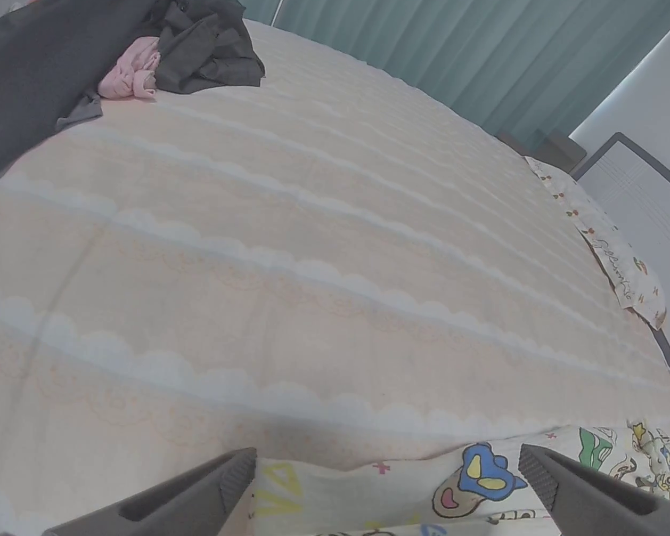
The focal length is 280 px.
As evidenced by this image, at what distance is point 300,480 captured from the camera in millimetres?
85

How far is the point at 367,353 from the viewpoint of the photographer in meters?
0.143

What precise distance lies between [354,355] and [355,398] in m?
0.023

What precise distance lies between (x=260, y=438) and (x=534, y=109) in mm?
1889

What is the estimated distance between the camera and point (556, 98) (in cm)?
114.3

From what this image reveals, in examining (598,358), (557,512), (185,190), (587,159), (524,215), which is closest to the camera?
(557,512)

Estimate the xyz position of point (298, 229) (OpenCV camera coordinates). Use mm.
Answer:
(-25, -26, 189)

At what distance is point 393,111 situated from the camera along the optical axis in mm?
530

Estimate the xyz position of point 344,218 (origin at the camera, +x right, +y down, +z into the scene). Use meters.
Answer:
(0.007, -0.038, 0.215)

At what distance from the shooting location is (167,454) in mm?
83

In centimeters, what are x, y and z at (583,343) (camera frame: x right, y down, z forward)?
(30.5, 8.3, 24.6)

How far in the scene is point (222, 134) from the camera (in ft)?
0.788

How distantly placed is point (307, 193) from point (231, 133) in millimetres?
103

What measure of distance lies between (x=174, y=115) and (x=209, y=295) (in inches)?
8.30

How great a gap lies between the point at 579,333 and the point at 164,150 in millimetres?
472

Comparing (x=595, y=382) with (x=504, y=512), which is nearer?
(x=504, y=512)

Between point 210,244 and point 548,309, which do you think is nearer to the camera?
point 210,244

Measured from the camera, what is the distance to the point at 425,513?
0.078 metres

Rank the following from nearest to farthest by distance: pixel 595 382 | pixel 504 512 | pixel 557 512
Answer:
pixel 557 512 < pixel 504 512 < pixel 595 382

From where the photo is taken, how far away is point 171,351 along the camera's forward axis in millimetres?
111

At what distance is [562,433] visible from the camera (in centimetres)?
12.7

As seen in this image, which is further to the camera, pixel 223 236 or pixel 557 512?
pixel 223 236

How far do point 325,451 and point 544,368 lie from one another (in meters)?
0.208
